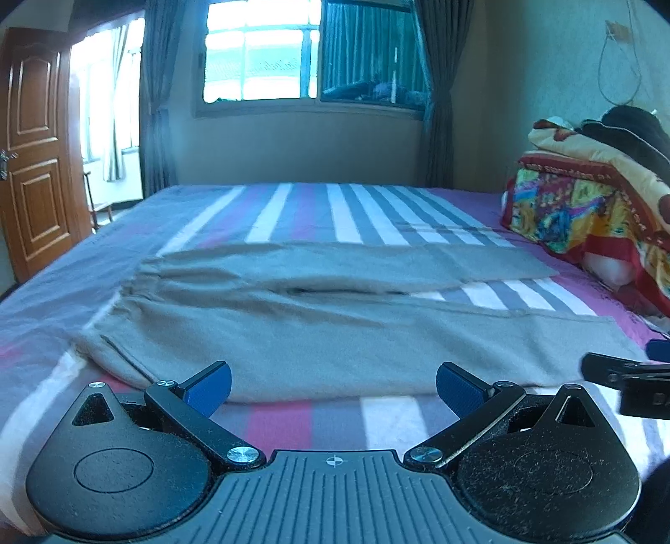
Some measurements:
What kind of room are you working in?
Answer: You are in a bedroom.
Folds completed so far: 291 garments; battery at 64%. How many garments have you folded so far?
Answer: 291 garments
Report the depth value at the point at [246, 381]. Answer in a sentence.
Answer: The point at [246, 381] appears at a camera distance of 29.1 cm.
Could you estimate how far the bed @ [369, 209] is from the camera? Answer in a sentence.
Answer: In camera coordinates, the bed @ [369, 209] has a depth of 91.4 cm.
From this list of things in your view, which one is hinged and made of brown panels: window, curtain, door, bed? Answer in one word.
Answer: Door
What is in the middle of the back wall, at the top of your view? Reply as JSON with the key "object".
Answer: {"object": "window"}
